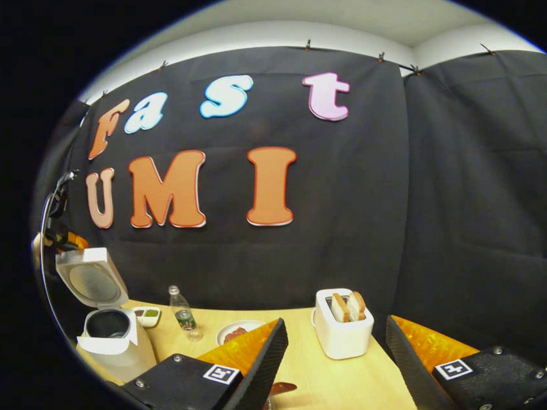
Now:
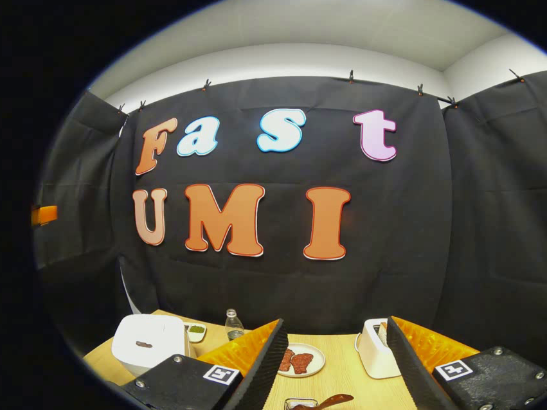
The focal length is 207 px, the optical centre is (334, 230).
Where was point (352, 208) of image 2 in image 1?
[298, 168]
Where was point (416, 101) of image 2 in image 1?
[375, 67]
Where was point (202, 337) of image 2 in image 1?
[156, 321]
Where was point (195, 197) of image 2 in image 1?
[138, 171]
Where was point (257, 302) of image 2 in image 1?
[203, 277]
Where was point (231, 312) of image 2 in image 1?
[173, 289]
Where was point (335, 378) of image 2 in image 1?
[290, 359]
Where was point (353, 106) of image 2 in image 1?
[304, 70]
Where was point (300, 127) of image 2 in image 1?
[245, 91]
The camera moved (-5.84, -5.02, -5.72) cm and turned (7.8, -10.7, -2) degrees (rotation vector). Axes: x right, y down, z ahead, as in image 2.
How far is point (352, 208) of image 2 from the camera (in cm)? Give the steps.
Match in image 1: (298, 168)
Lens distortion: too large to triangulate
Depth by eye ≈ 77.8 cm
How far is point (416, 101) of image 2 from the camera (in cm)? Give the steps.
Match in image 1: (375, 67)
Lens distortion: too large to triangulate
Depth by eye ≈ 77.7 cm
